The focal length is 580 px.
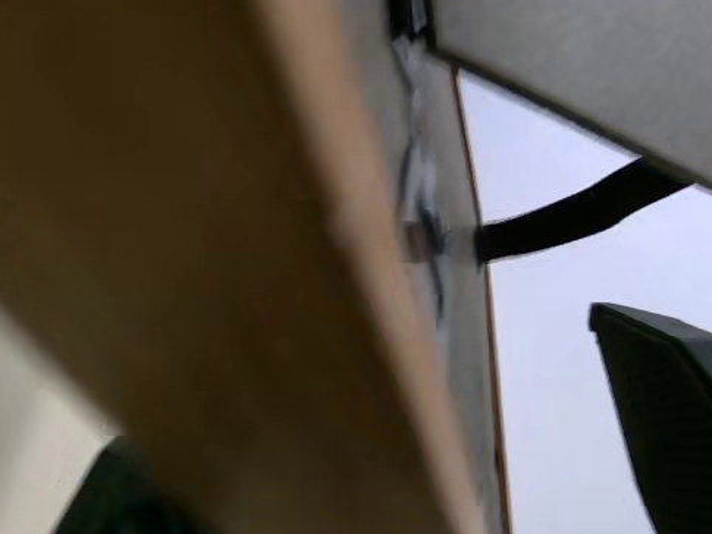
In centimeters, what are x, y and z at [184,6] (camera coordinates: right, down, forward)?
(-1.0, -1.6, 3.5)

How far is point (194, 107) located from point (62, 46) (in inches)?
0.41

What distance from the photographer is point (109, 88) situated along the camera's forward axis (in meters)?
0.038

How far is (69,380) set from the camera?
5.4 cm

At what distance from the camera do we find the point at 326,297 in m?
0.045

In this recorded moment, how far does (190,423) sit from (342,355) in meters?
0.016

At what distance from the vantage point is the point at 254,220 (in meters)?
0.041

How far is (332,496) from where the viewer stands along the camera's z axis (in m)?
0.063

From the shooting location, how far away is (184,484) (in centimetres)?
5.8

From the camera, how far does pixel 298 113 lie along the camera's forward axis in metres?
0.039

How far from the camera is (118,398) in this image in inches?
2.06

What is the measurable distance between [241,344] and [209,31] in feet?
0.080

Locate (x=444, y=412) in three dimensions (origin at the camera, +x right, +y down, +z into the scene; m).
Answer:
(0.010, 0.016, 0.062)

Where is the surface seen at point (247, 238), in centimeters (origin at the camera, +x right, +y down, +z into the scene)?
(-0.8, -0.2, 4.2)

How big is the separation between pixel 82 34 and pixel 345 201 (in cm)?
2.0

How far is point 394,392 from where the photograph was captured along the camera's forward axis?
5.3cm
